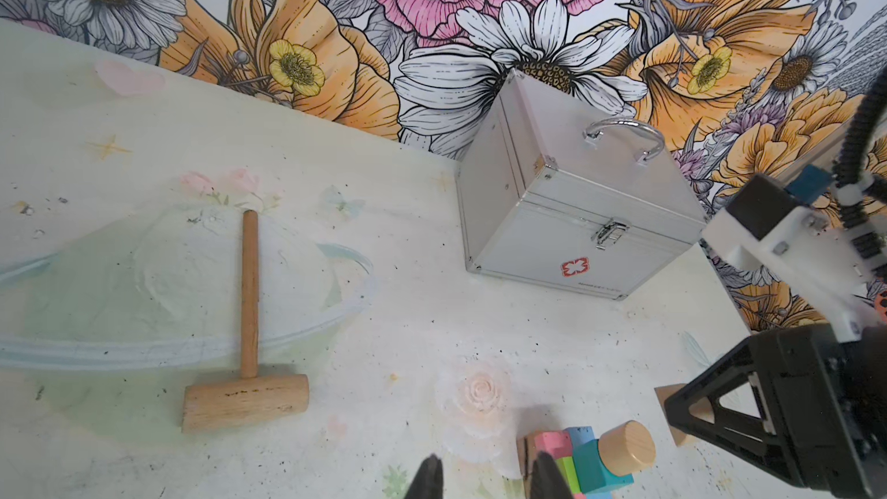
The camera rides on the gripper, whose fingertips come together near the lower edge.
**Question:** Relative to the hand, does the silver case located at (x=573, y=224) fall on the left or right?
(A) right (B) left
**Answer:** A

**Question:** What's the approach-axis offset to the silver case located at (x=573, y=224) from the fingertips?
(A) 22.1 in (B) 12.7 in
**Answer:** B

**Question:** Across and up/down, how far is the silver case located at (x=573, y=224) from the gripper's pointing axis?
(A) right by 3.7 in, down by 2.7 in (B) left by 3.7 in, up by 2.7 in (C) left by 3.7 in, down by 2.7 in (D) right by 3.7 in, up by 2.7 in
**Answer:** A

